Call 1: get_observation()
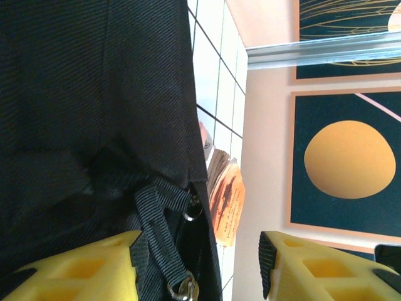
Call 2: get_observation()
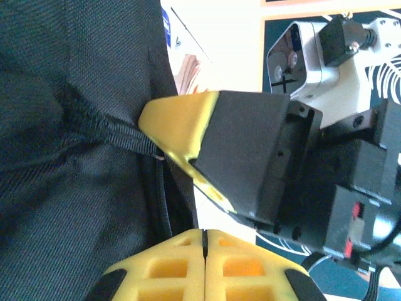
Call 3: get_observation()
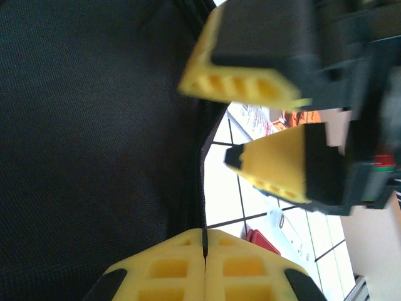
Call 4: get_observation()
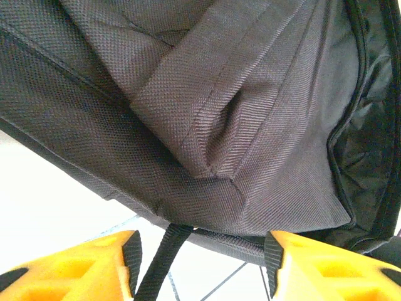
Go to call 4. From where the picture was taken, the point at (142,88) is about 0.089 m away.
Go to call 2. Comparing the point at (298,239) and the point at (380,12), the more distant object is the point at (380,12).
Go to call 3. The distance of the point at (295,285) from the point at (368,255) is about 0.728 m.
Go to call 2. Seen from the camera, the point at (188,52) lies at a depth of 0.375 m.
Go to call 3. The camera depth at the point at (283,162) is 0.172 m.
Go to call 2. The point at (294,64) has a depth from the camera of 0.160 m.
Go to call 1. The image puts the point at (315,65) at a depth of 0.602 m.
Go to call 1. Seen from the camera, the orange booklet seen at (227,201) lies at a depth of 0.379 m.
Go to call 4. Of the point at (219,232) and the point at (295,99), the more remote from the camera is the point at (295,99).
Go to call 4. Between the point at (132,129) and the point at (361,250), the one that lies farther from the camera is the point at (361,250).
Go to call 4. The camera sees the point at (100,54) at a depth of 0.089 m.
